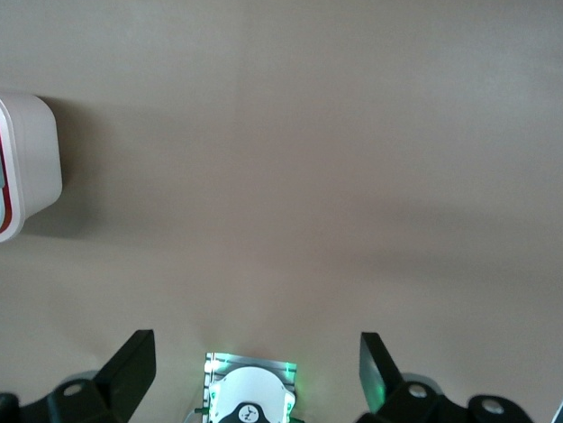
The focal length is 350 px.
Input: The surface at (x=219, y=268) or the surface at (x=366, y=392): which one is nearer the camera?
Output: The surface at (x=366, y=392)
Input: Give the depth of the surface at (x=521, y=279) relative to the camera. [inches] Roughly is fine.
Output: 26 inches
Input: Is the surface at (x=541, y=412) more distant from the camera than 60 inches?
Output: No
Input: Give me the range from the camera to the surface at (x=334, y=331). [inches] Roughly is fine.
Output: 28 inches
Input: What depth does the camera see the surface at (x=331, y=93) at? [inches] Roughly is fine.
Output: 22 inches
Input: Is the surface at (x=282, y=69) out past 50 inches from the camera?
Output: No
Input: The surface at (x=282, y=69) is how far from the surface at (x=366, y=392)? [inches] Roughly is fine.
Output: 21 inches
